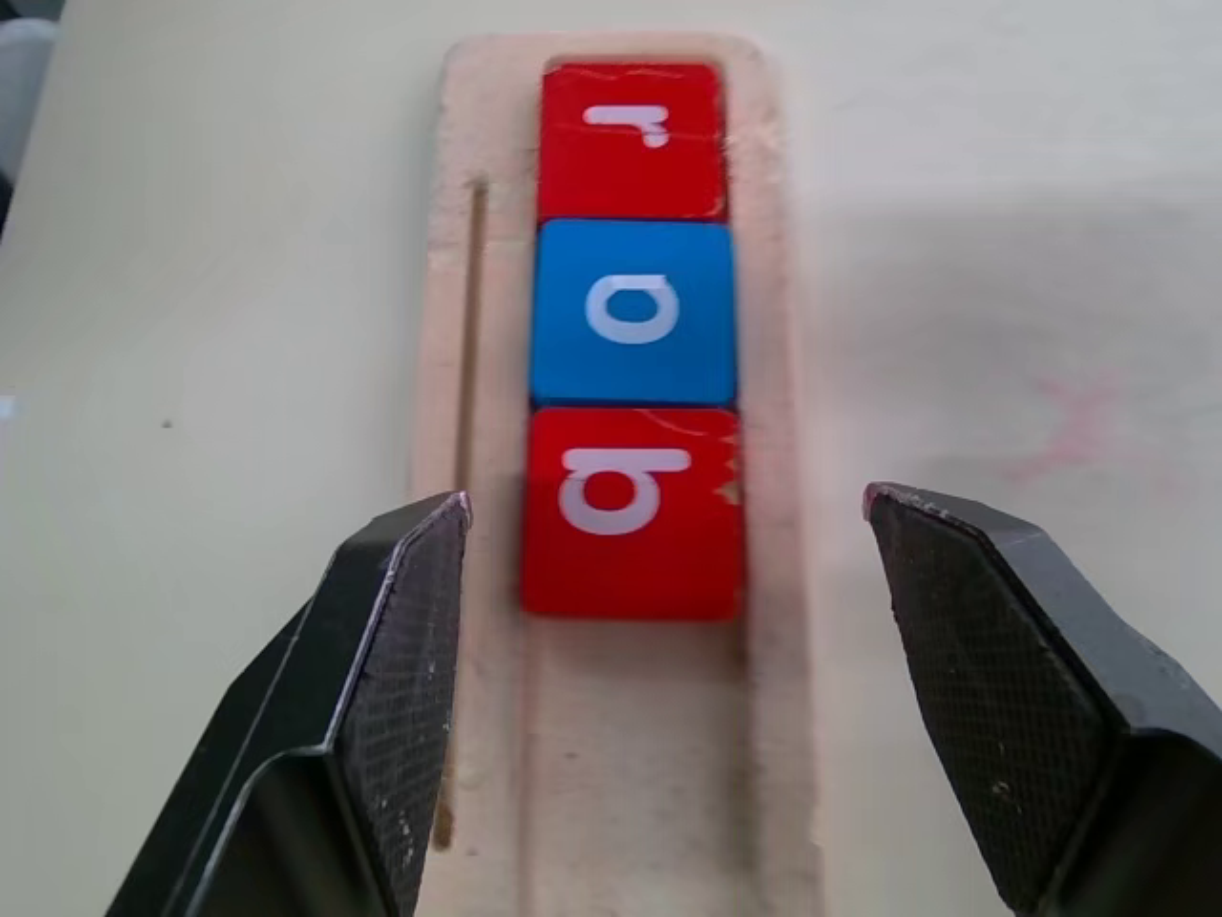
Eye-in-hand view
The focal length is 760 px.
the little blue tile at (634,297) width ... 3 cm
the red tile at (631,144) width across ... 3 cm
nearest to cam (the wooden tray at (631,778)|the red tile at (631,144)) ... The wooden tray
